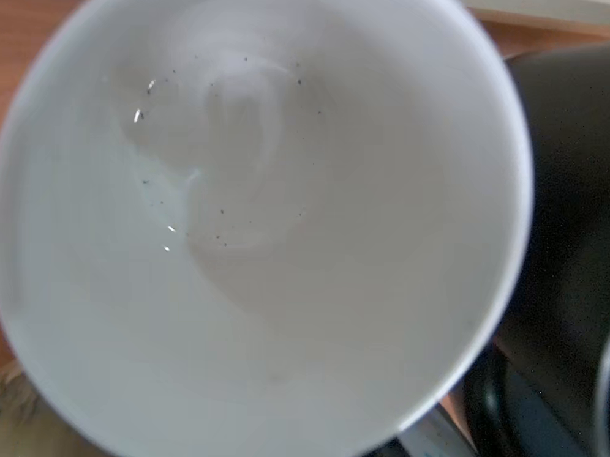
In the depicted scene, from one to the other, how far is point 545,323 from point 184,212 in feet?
0.32

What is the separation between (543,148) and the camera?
8.5cm

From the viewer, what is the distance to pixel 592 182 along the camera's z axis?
2.84 inches

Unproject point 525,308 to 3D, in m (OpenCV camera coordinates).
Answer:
(0.041, 0.014, 0.083)

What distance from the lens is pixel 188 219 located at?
128mm

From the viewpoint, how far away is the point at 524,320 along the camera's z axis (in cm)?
8.3

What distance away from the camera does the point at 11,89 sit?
0.385 feet

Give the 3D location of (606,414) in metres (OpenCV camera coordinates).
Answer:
(0.048, 0.028, 0.073)

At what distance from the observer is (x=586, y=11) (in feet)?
0.54

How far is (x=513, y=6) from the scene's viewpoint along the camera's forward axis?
0.15 m

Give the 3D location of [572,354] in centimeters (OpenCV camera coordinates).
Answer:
(4.3, 1.9, 7.4)

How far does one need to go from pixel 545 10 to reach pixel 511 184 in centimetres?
12.6

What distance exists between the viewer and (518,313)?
8.5 centimetres

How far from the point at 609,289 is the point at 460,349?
0.02m

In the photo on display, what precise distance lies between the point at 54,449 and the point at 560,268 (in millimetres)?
115

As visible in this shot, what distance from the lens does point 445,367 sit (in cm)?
7.9

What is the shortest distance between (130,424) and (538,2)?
0.18 meters
